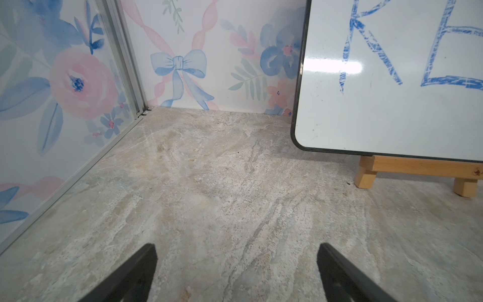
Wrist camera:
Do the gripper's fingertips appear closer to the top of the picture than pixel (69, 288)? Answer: yes
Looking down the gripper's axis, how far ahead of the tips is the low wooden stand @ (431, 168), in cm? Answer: 12.9
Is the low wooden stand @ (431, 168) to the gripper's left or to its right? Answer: right
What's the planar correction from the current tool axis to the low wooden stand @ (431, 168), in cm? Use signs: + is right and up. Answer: [25.7, -3.0]
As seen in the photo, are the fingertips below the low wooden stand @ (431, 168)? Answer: yes
